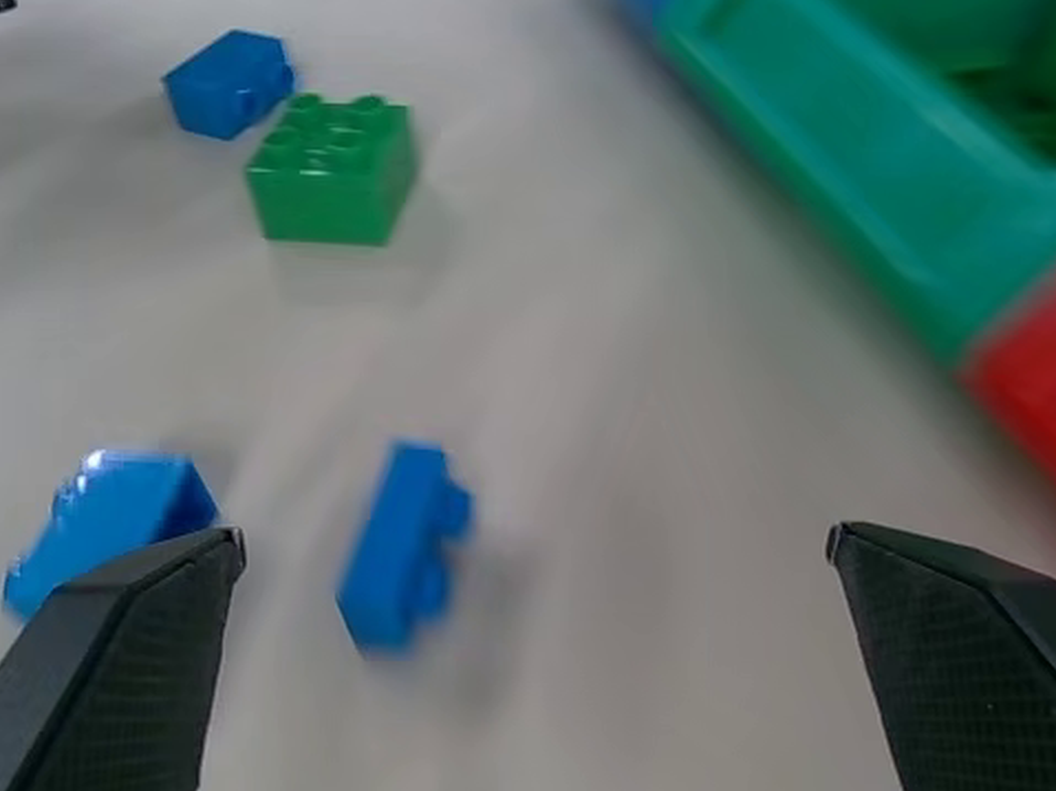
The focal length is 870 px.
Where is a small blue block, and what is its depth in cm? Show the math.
Location: (126, 501)
Edges: (27, 553), (193, 467)
Size in the image = √((193 − 27)² + (553 − 467)²) = 187 px
Physical size ≈ 3.0 cm
Distance from the camera = focal length × physical size / size in the image = 870 × 3.0 / 187 = 14.0 cm
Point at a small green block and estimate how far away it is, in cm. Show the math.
Location: (331, 170)
Edges: (248, 169), (415, 169)
Size in the image = 415 − 248 = 167 px
Physical size ≈ 4.2 cm
Distance from the camera = focal length × physical size / size in the image = 870 × 4.2 / 167 = 21.9 cm
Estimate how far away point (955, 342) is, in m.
0.13
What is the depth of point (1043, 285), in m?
0.12
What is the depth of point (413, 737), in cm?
13.3
